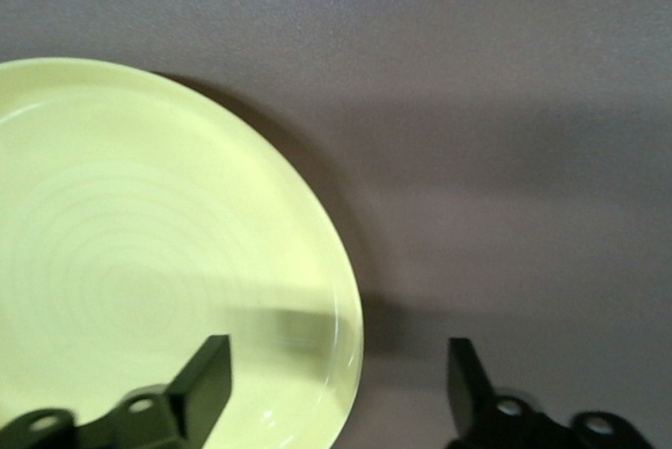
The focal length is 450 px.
| approach-axis distance from the fingertips to the round bright-yellow plate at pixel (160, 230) | 0.5 cm |
| the round bright-yellow plate lateral offset from jaws | Left 6.7 cm |
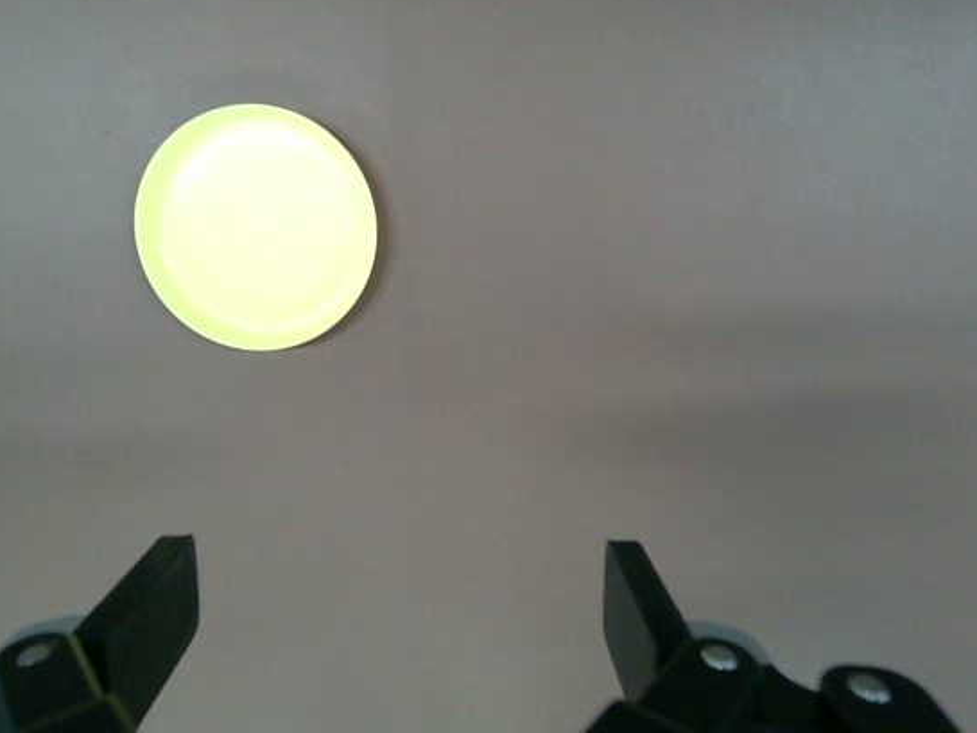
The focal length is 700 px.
| approach-axis distance from the fingertips to the round bright-yellow plate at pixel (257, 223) | 37.6 cm |
| the round bright-yellow plate lateral offset from jaws | Left 13.6 cm |
